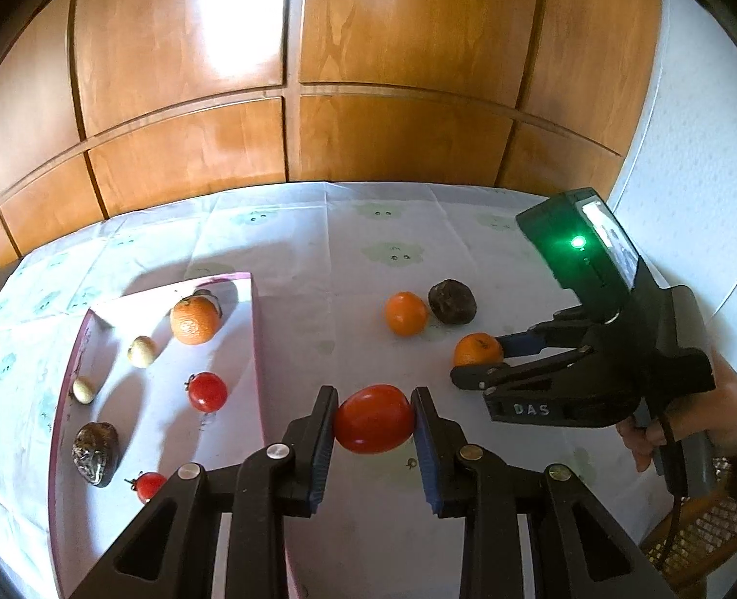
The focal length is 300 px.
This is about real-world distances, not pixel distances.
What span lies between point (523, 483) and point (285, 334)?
211 millimetres

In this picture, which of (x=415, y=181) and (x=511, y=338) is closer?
(x=511, y=338)

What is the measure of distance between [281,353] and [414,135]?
402 mm

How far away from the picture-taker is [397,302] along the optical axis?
0.245 metres

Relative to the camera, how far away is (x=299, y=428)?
86 mm

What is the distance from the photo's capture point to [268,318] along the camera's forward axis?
0.819 feet

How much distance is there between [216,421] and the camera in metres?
0.176

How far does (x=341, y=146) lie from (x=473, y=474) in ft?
1.557

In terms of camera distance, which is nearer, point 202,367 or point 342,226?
point 202,367

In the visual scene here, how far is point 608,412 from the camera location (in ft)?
0.297

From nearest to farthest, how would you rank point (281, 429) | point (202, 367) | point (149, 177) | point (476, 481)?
point (476, 481) → point (281, 429) → point (202, 367) → point (149, 177)

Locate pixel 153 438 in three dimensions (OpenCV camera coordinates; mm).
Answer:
(-157, 97, 157)

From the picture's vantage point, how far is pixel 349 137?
423mm

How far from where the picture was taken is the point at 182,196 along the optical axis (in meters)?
0.422

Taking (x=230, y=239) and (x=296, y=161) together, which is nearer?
(x=230, y=239)

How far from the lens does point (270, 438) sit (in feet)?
0.578

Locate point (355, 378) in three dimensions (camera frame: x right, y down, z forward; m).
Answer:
(-0.010, 0.059, 0.219)

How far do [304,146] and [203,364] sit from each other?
364 millimetres

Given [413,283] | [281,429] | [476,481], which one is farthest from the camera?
[413,283]

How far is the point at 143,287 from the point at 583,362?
1.265 ft

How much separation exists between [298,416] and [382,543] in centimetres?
10.3

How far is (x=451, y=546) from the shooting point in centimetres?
13.3

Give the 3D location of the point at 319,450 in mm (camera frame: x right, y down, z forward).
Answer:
(-14, 43, 76)
